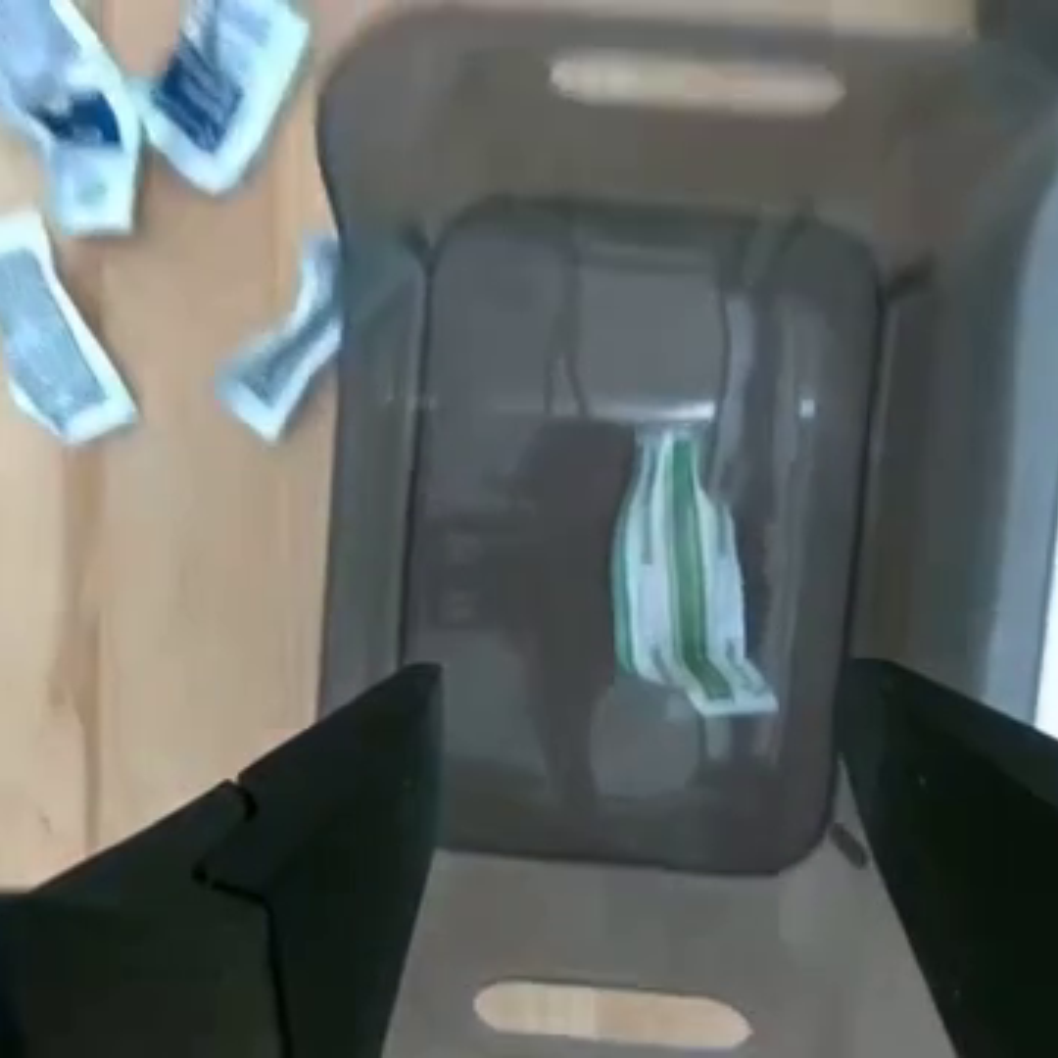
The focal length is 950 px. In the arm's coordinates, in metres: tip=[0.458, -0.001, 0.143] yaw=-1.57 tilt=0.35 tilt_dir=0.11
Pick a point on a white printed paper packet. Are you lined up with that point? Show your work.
White printed paper packet: at (677, 586)
Spot straight below the gripper: (607, 598)
Gap right in the image ≈ 0.018 m
Gap up in the image ≈ 0.003 m
Image right, in the arm's axes = (cos(yaw), sin(yaw)) = (cos(-1.57), sin(-1.57)) = (0.001, -1.000)
Image up, in the arm's axes = (-sin(yaw), cos(yaw)) = (1.000, 0.001)
Move = gap right × image right + gap up × image up = 0.018 × (0.001, -1.000) + 0.003 × (1.000, 0.001) = (0.003, -0.018) m
Goal = tip + move = (0.458, -0.001) + (0.003, -0.018) = (0.461, -0.019) m
Distance to move = √(0.003² + (-0.018)²) = 0.018 m
Lined up (within 0.02 m)? 0.018 < 0.02, so yes
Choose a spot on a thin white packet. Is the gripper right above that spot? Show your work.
Thin white packet: at (271, 368)
Spot straight below the gripper: (607, 598)
Gap right in the image ≈ -0.088 m
Gap up in the image ≈ 0.060 m
Image right, in the arm's axes = (cos(yaw), sin(yaw)) = (cos(-1.57), sin(-1.57)) = (0.001, -1.000)
Image up, in the arm's axes = (-sin(yaw), cos(yaw)) = (1.000, 0.001)
Move = gap right × image right + gap up × image up = -0.088 × (0.001, -1.000) + 0.060 × (1.000, 0.001) = (0.060, 0.088) m
Goal = tip + move = (0.458, -0.001) + (0.060, 0.088) = (0.518, 0.087) m
Distance to move = √(0.060² + 0.088²) = 0.107 m
Lined up (within 0.02 m)? 0.107 ≥ 0.02, so no
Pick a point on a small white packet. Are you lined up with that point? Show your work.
Small white packet: at (69, 392)
Spot straight below the gripper: (607, 598)
Gap right in the image ≈ -0.142 m
Gap up in the image ≈ 0.053 m
Image right, in the arm's axes = (cos(yaw), sin(yaw)) = (cos(-1.57), sin(-1.57)) = (0.001, -1.000)
Image up, in the arm's axes = (-sin(yaw), cos(yaw)) = (1.000, 0.001)
Move = gap right × image right + gap up × image up = -0.142 × (0.001, -1.000) + 0.053 × (1.000, 0.001) = (0.053, 0.142) m
Goal = tip + move = (0.458, -0.001) + (0.053, 0.142) = (0.511, 0.141) m
Distance to move = √(0.053² + 0.142²) = 0.152 m
Lined up (within 0.02 m)? 0.152 ≥ 0.02, so no
